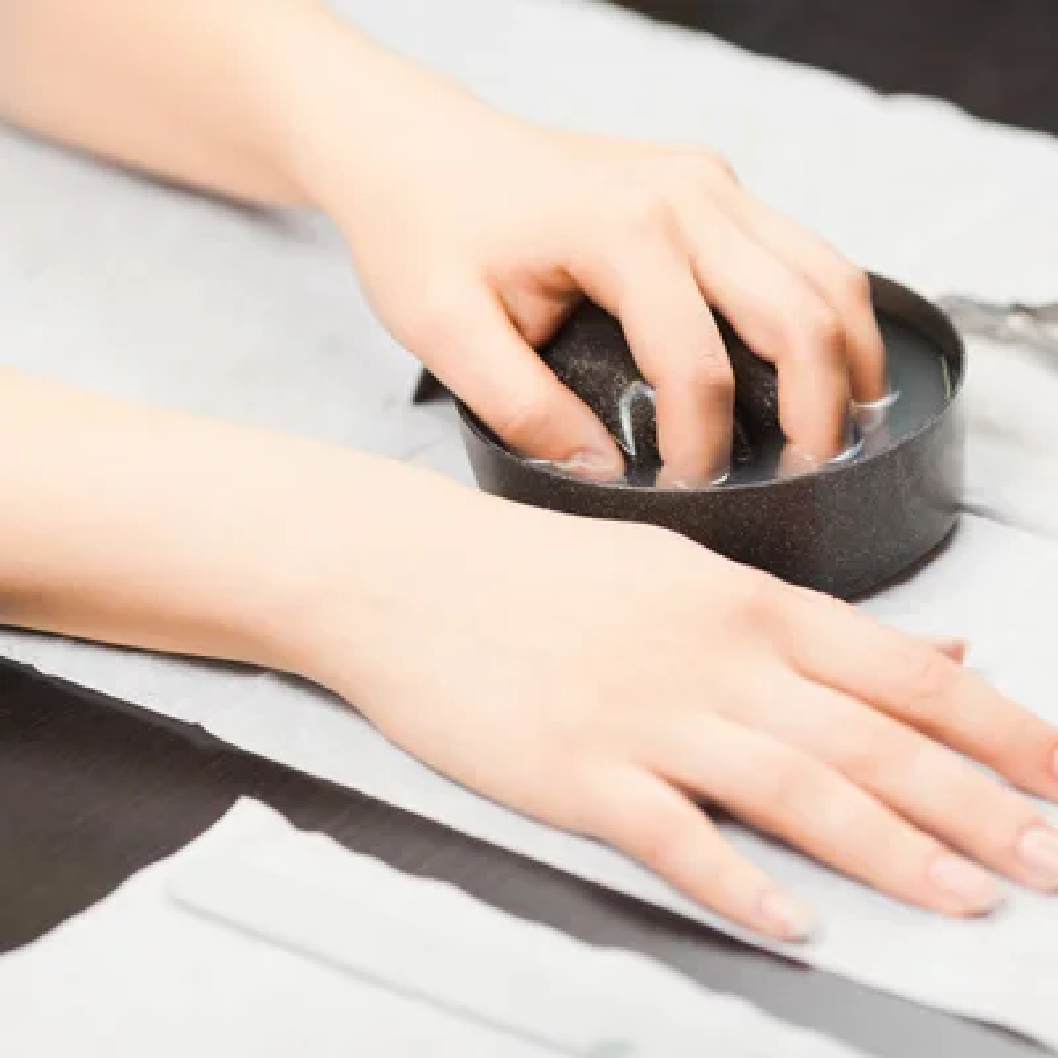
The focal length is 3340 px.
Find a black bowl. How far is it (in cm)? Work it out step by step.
Location: (786, 511)
Edge pixels: (485, 490), (961, 474)
Size in the image = sqrt((961 - 485)**2 + (490 - 474)**2) = 476 px
Real size ~ 11.0 cm
Depth = focal length * real size / size in the image = 3340 * 11.0 / 476 = 77.2 cm
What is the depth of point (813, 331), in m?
0.78
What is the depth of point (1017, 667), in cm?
76.6
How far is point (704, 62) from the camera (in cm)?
106.6
